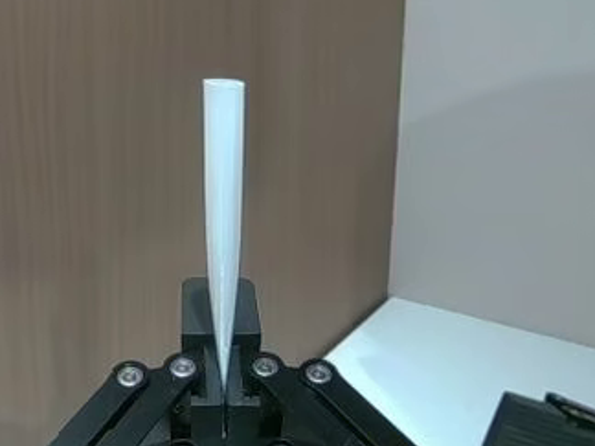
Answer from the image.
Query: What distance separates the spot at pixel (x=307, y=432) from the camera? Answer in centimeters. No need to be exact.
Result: Approximately 13 centimetres.
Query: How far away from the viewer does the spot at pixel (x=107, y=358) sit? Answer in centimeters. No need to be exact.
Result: That's 41 centimetres.
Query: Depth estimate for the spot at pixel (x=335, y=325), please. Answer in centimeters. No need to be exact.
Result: The depth is 70 centimetres.
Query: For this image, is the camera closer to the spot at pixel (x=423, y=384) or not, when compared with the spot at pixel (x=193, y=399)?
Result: No
